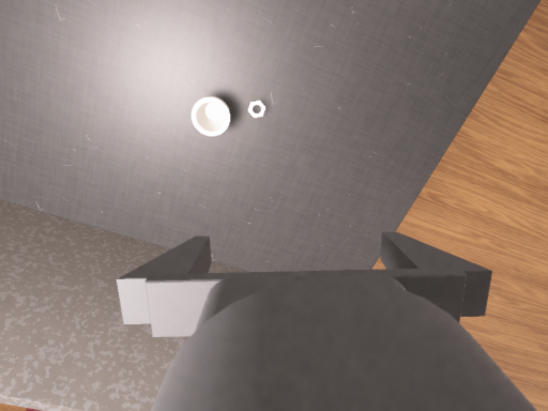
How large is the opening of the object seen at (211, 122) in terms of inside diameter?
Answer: ~1.4in
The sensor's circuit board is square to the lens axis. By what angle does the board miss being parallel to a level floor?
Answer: ~27°
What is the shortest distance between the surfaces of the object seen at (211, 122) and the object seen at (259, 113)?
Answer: ~1.0in
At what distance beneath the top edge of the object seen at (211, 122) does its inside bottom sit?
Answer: ~1.3in
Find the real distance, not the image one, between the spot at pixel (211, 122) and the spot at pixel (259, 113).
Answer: ~2.5in
